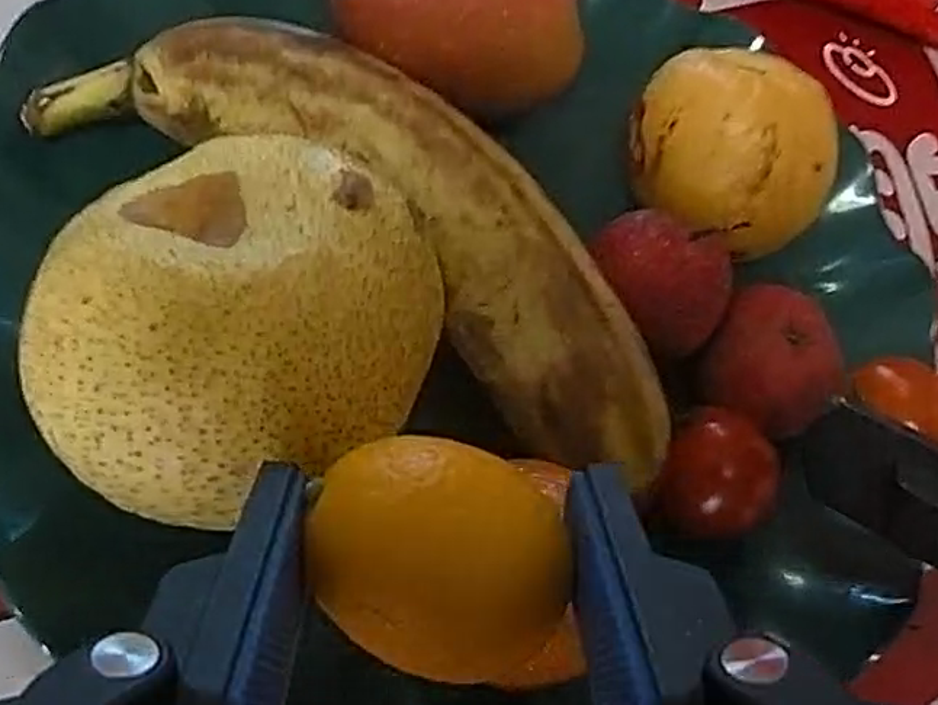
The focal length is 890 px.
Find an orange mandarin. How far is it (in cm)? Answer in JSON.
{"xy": [437, 554], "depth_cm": 10.3}
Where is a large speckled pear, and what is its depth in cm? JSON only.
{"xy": [225, 329], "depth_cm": 12.4}
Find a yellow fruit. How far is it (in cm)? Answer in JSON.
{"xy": [736, 148], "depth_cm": 18.8}
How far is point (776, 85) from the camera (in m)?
0.194
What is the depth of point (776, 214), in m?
0.192
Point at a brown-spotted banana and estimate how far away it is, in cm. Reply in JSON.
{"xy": [498, 233], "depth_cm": 17.1}
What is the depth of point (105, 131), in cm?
19.5
